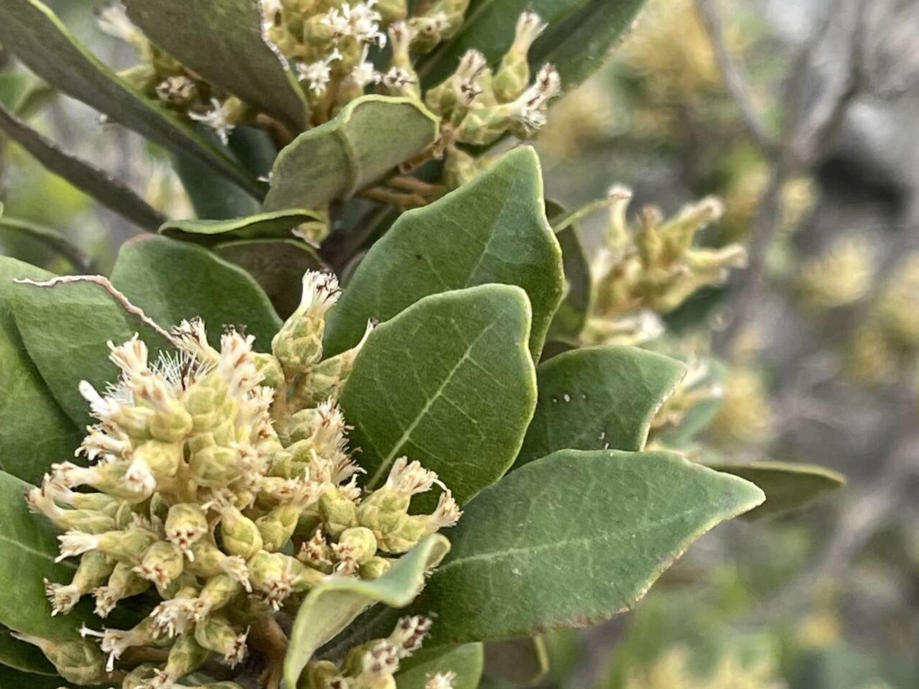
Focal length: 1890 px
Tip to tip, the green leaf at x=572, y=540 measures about 4.8cm.
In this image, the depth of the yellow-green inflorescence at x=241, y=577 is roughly 25.8cm.
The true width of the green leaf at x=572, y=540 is 2.3cm.
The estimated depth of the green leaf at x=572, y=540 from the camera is 26.1cm.
